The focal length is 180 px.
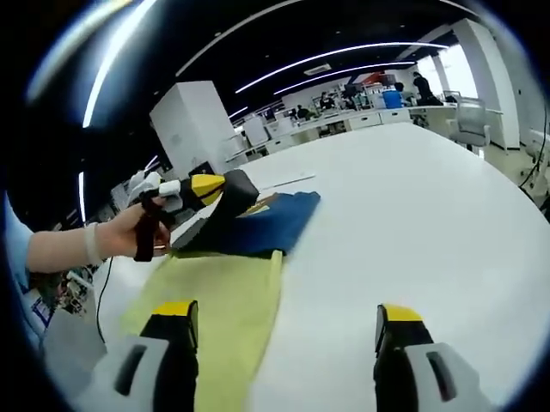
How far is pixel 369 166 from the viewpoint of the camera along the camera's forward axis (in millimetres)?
369

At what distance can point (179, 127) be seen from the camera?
2332mm

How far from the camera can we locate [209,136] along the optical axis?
8.198 feet

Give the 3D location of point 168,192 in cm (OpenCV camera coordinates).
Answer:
(-14.9, -3.5, 19.8)

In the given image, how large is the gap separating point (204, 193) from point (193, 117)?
286.4 cm

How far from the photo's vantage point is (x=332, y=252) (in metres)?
0.201

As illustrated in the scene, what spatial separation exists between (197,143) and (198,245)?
8.816 feet

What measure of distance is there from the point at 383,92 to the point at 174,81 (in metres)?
3.265

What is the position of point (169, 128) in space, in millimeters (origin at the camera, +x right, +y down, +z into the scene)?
(-1974, -1582, 2379)

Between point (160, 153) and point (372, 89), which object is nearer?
point (160, 153)

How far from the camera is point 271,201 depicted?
382 mm

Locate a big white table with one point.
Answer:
(447, 223)

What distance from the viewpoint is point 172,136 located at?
2.460m

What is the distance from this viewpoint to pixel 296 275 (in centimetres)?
19.4

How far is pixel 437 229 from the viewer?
0.152 meters

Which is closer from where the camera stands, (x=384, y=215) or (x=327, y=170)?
(x=384, y=215)

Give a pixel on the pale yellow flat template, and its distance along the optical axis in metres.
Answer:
[228, 313], 0.172 metres

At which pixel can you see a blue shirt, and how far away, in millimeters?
[271, 225], 292 millimeters

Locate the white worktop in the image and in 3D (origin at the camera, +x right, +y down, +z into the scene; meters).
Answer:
(430,223), at (0.174, 0.005, 0.165)

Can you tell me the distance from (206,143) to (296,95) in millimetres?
4347

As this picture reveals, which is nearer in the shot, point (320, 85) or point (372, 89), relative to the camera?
point (372, 89)
